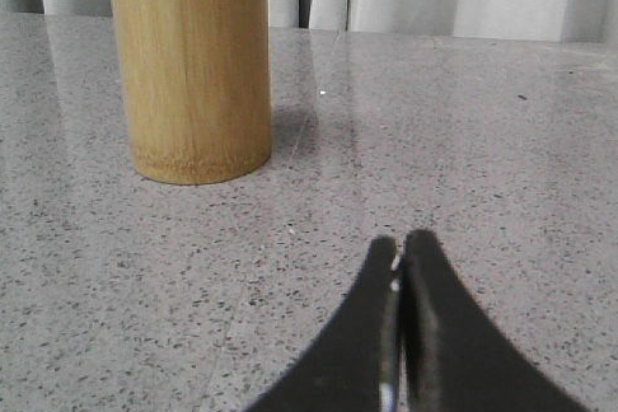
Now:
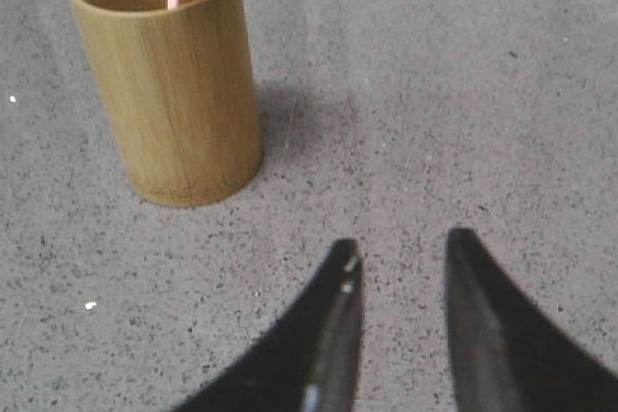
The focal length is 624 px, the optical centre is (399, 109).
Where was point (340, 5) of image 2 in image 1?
[352, 62]
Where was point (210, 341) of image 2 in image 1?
[204, 282]
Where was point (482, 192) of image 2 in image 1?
[497, 185]
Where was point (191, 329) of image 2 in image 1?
[184, 272]
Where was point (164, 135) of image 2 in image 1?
[178, 88]
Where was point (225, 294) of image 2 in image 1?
[224, 247]
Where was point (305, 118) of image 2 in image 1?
[316, 130]
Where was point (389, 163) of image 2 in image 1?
[400, 162]
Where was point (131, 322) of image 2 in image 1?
[119, 265]
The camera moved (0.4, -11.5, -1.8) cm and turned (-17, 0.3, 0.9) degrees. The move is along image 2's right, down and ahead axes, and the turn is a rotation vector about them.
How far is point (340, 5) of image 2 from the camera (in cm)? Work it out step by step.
In image 1: (352, 62)
Lens distortion: small
Without the rotation = (352, 62) rotated by (17, -0.3, -0.9) degrees = (343, -134)
Disparity in y = -134 − 5 = -139 px
Pixels from centre = -134 − 109 = -243 px
Depth = (focal length × move down − pixels from centre × move ahead) / disparity = (624 × (-11.5) − (-243) × (-1.8)) / (-139) = (-7176 − 437.4) / (-139) = -7613.4 / (-139) = 54.8 cm
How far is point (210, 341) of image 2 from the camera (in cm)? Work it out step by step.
In image 1: (204, 282)
Lens distortion: small
Without the rotation = (204, 282) rotated by (17, -0.3, -0.9) degrees = (209, 96)
Disparity in y = 96 − 341 = -245 px
Pixels from centre = 96 − 109 = -13 px
Depth = (focal length × move down − pixels from centre × move ahead) / disparity = (624 × (-11.5) − (-13) × (-1.8)) / (-245) = (-7176 − 23.4) / (-245) = -7199.4 / (-245) = 29.4 cm
